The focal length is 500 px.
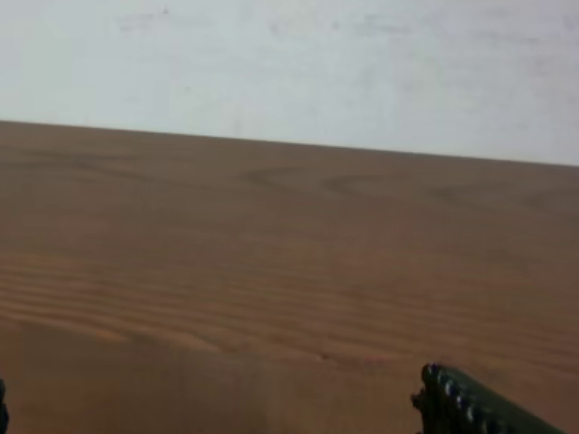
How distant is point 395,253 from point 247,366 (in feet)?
0.602

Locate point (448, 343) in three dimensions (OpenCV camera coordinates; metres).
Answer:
(0.106, 0.086, 0.354)

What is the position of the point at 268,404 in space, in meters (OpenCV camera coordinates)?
(-0.013, 0.109, 0.290)

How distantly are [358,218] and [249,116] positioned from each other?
206mm

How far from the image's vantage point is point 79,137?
574 millimetres

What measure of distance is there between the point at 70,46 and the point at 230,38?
0.190m

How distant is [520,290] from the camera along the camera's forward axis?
0.416 metres

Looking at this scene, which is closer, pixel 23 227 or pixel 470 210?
pixel 23 227

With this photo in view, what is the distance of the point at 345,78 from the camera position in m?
0.583

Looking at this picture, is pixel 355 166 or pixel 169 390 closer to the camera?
pixel 169 390

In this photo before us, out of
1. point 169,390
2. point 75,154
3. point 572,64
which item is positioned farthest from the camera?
point 572,64

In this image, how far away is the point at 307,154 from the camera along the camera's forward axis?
0.598m

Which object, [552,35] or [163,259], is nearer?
[163,259]

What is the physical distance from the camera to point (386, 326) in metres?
0.360

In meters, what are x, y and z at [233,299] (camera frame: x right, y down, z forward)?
(-0.042, 0.061, 0.364)

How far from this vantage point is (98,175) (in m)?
0.500

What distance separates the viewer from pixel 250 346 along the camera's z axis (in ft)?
1.070

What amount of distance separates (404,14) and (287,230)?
0.279m

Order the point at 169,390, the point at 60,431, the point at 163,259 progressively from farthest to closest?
the point at 163,259, the point at 169,390, the point at 60,431

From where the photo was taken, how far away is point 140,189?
485mm

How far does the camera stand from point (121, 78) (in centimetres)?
57.3

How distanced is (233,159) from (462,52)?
0.910 feet

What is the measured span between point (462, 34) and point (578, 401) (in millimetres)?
390
